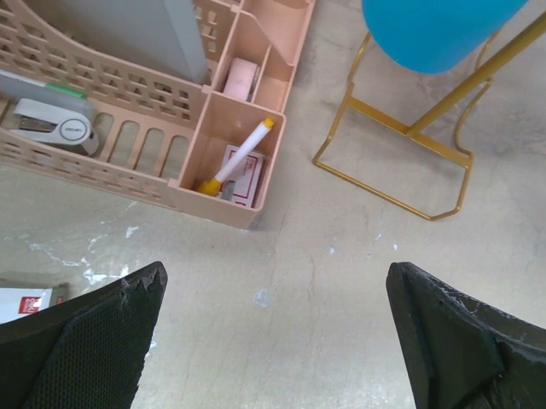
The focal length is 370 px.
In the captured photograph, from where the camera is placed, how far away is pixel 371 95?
0.417 meters

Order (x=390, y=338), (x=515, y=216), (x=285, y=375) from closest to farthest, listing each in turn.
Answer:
(x=285, y=375) < (x=390, y=338) < (x=515, y=216)

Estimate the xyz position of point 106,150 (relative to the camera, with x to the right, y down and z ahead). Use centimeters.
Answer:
(-15.2, -5.0, 34.8)

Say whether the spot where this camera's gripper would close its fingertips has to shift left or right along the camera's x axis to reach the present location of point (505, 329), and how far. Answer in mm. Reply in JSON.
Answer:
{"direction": "right", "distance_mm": 48}

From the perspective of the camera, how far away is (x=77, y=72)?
31.3cm

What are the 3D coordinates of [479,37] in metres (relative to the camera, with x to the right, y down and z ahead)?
(0.116, -0.095, 0.197)

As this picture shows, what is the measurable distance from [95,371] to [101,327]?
0.011 m

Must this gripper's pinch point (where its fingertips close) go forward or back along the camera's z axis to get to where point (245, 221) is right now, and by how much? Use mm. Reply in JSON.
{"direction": "forward", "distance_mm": 166}

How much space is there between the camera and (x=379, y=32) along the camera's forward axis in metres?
0.216

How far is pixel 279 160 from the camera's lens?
380 millimetres

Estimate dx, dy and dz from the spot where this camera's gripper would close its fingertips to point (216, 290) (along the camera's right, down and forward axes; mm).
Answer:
(-56, 52, 194)

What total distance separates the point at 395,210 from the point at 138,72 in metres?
0.278

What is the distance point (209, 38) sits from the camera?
0.352m

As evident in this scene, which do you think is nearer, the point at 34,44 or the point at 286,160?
the point at 34,44

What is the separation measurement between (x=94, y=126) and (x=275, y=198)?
180 millimetres

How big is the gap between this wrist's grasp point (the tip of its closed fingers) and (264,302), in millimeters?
209

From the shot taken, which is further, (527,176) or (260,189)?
(527,176)

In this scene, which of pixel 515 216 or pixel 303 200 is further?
pixel 515 216

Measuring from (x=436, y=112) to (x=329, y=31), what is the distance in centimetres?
18.5

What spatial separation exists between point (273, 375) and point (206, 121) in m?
0.233

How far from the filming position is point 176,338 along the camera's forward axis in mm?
327

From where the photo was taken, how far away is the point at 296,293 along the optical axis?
35.3cm

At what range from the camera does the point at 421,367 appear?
0.115 m

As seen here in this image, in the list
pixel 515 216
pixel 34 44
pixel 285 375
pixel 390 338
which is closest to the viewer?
pixel 34 44

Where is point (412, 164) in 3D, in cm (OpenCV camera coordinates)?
(16.0, -4.6, 40.6)

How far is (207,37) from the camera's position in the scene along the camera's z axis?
351 millimetres

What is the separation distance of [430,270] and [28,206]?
0.390 metres
